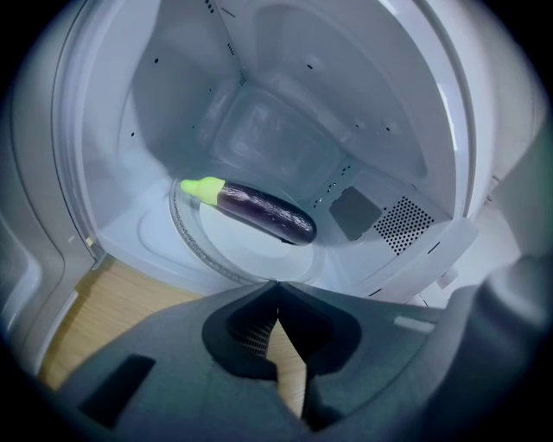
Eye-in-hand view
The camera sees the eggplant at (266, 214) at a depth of 15.1 cm.
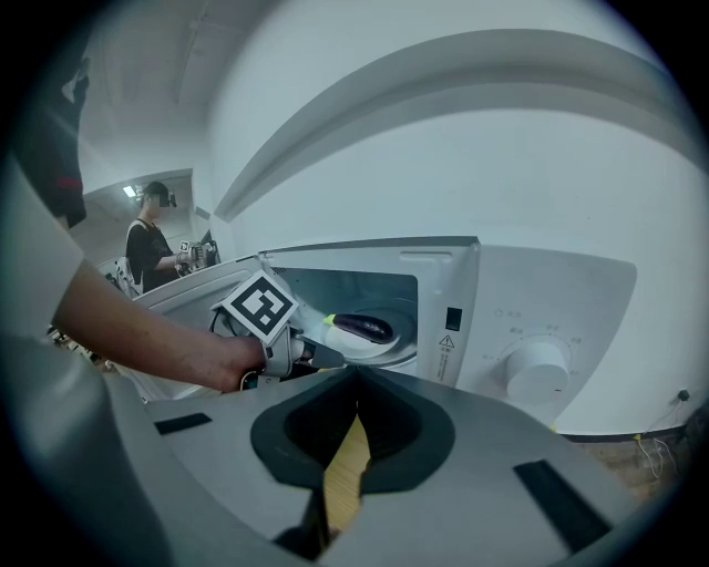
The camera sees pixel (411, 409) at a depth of 6.0 cm.
